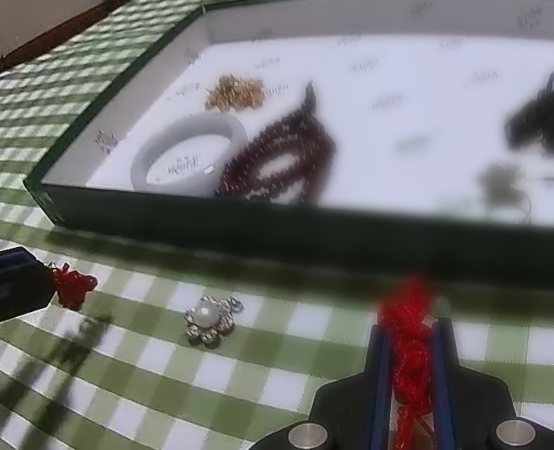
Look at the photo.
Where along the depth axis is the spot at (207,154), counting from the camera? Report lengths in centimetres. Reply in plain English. About 27.3 cm.
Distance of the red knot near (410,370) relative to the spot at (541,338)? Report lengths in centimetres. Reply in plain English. Roughly 6.9 cm in a straight line.
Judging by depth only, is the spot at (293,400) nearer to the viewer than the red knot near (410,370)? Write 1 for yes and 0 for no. 0
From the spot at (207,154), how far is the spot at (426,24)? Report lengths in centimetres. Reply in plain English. I'd say 16.9 cm.
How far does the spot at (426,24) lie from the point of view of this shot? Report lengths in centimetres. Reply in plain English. Roughly 30.2 cm.
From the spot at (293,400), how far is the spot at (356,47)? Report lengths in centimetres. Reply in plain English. Roughly 24.0 cm in a straight line.
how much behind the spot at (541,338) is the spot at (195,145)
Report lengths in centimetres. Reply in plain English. That's about 13.6 cm.
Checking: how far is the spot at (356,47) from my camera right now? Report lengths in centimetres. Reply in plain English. It's roughly 31.5 cm from the lens.
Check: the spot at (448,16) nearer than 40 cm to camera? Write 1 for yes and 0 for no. 1
